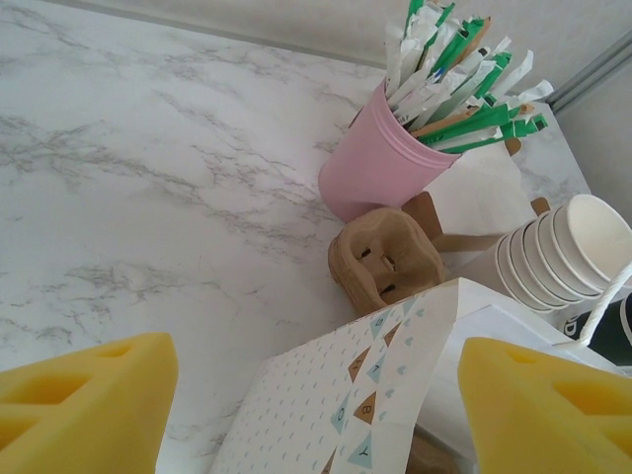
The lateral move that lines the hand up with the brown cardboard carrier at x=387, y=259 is 7.4 centimeters to the right.
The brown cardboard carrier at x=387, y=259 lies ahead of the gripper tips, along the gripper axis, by 29.1 centimeters.
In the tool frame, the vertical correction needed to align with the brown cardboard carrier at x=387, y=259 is 15.6 centimeters down.
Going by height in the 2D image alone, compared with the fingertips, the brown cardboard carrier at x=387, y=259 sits higher.
